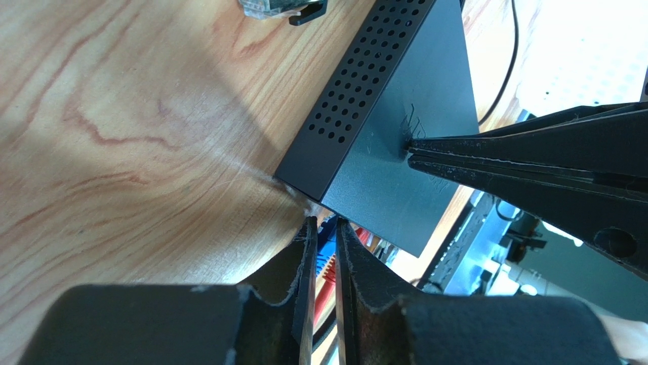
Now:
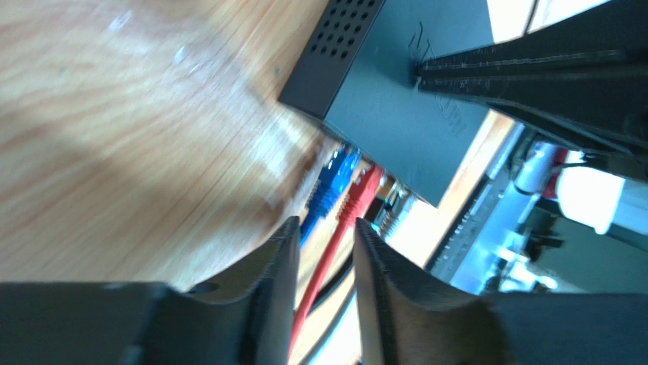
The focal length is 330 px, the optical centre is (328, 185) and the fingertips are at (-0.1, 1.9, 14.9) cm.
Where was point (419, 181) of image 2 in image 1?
[404, 236]
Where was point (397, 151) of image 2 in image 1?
[384, 217]
